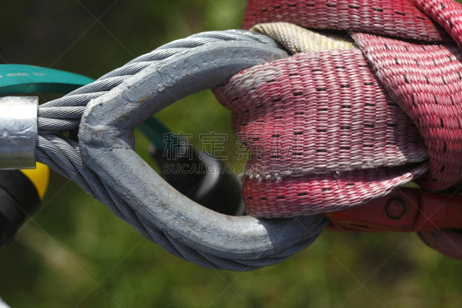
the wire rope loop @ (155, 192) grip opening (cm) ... 9.5
